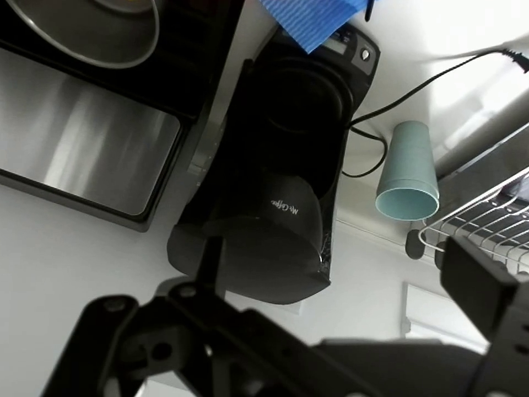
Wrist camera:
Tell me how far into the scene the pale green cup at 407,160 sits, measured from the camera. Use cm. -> 59.7 cm.
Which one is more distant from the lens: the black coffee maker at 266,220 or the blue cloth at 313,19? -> The blue cloth.
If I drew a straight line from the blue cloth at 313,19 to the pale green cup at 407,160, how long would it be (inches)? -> 9.5 in.
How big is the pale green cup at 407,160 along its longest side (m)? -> 0.164 m.
